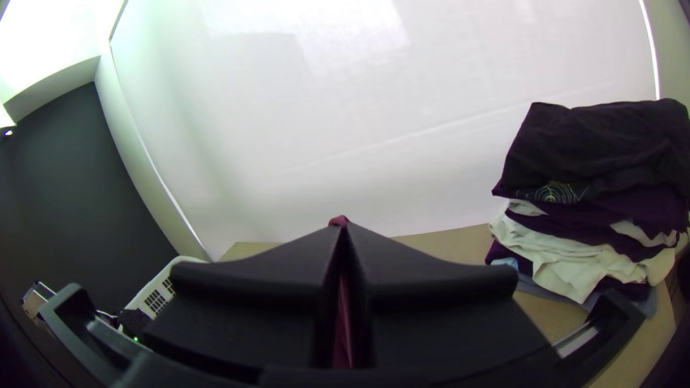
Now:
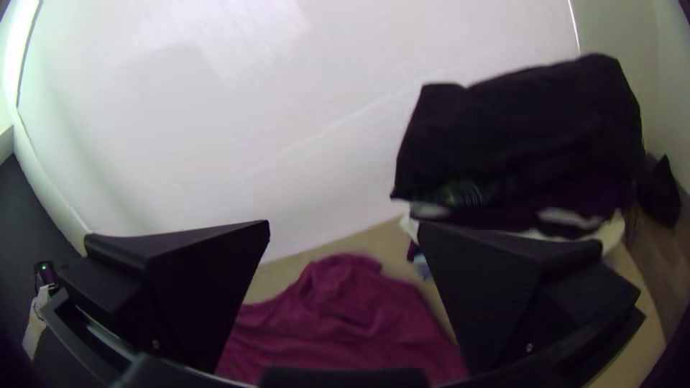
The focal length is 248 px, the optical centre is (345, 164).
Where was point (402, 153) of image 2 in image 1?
[512, 152]
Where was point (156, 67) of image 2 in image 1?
[284, 31]
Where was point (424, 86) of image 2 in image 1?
[533, 103]
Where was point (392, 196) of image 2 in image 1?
[494, 191]
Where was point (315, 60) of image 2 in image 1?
[441, 61]
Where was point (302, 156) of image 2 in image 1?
[408, 147]
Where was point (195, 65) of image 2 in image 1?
[326, 38]
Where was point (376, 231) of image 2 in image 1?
[458, 234]
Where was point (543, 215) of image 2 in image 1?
[616, 226]
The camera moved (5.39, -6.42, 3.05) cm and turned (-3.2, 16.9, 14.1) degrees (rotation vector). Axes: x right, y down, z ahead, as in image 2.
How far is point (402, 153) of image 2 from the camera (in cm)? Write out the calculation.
Same point in image 1: (512, 152)
Lens distortion: too large to triangulate
Depth by eye ≈ 30.1 cm
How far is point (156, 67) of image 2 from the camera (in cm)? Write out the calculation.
Same point in image 1: (284, 31)
Lens distortion: too large to triangulate
Depth by eye ≈ 38.2 cm
